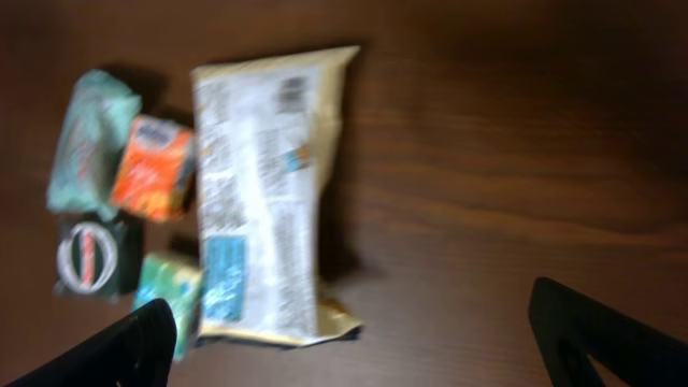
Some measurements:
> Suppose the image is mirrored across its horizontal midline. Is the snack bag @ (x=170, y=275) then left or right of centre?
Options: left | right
left
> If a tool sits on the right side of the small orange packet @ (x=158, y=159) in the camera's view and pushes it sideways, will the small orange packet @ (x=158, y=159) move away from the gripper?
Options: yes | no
yes
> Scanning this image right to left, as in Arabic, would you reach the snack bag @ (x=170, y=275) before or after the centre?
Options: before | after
after
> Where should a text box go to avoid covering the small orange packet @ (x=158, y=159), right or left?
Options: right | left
right
